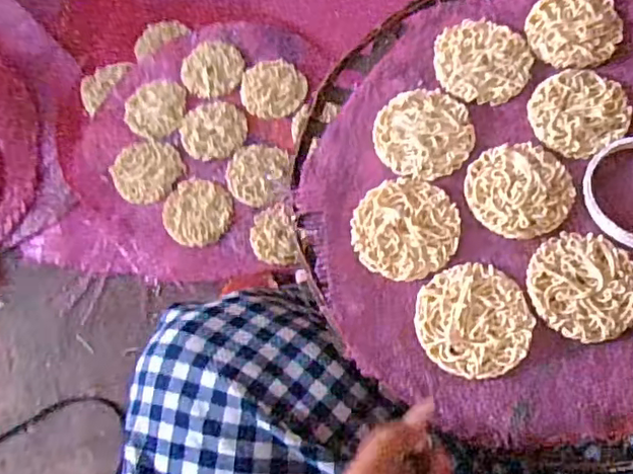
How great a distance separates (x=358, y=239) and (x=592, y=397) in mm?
190

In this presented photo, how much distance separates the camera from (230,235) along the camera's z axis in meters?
0.69

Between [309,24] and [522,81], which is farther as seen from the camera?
[309,24]

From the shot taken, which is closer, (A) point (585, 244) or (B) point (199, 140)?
(A) point (585, 244)

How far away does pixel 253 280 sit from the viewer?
663mm

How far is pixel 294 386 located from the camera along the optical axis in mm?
427

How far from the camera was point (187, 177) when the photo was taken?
717mm

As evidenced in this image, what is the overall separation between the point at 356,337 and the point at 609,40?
1.020ft

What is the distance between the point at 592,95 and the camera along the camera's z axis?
1.392 feet

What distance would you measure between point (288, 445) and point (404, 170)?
0.21 metres

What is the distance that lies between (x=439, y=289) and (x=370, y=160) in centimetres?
12.0

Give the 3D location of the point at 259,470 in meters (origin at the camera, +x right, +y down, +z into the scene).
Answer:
(-0.033, 0.149, 0.404)

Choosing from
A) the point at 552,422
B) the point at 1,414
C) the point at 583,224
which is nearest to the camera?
the point at 552,422

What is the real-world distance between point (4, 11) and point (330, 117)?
58.0cm

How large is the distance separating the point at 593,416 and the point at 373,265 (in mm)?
176

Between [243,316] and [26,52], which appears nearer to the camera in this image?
[243,316]

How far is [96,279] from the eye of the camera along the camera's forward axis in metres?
0.71

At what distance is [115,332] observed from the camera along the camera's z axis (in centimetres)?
69.2

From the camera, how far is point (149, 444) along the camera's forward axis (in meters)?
0.43

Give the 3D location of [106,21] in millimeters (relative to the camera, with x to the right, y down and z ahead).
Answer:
(-264, -282, 818)

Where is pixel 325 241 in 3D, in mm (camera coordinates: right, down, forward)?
(9, 3, 434)

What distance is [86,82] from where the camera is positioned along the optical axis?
2.610 ft

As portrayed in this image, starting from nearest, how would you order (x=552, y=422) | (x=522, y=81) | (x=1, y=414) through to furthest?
(x=552, y=422) → (x=522, y=81) → (x=1, y=414)
